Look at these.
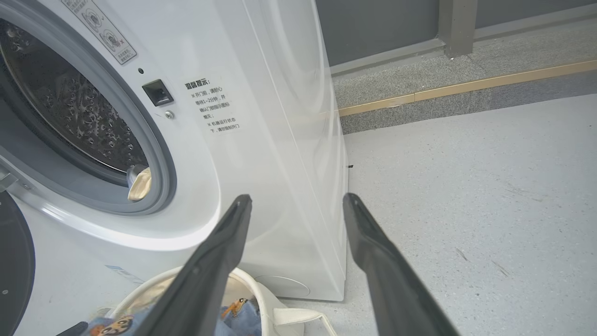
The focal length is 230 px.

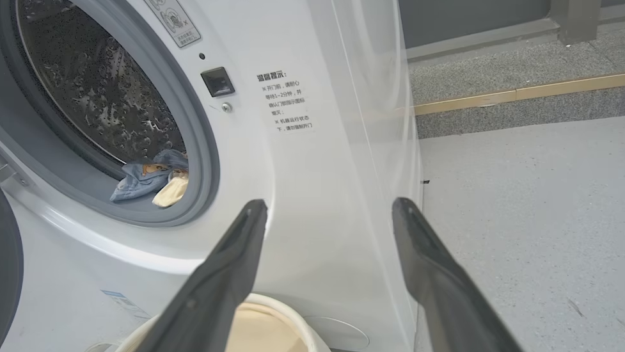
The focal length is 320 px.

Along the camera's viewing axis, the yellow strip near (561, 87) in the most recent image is 0.73 meters out.
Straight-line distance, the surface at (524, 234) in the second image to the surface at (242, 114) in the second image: 0.59 meters.
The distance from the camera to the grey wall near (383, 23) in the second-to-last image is 0.86 meters.
